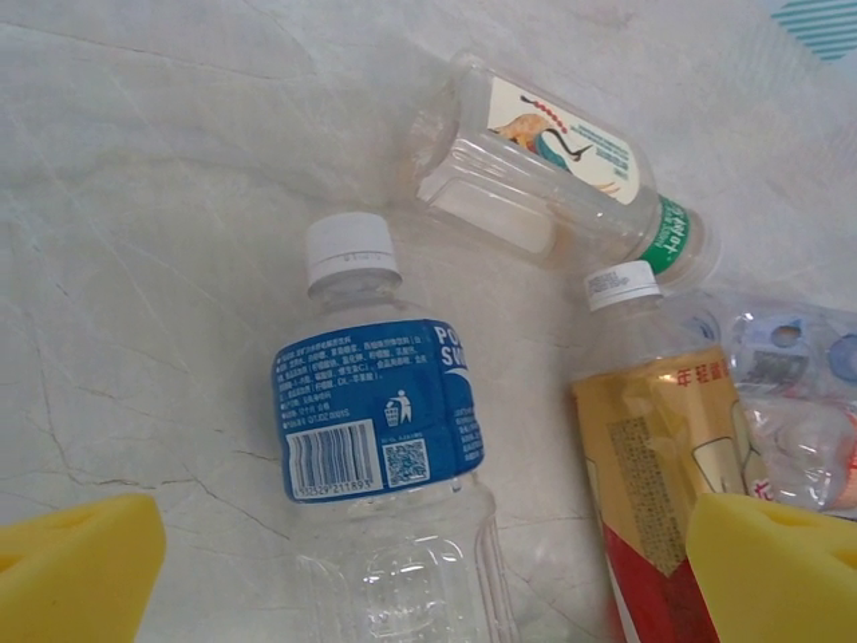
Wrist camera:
Operator: From the camera, which is not to the right of the other, the blue-label bottle at column 375, row 429 or the gold-label bottle at column 670, row 470?
Robot: The blue-label bottle.
Operator: Which side of the gold-label bottle at column 670, row 470, left or right in the camera view, faces away from the blue-label bottle at column 375, row 429?
Robot: Right.
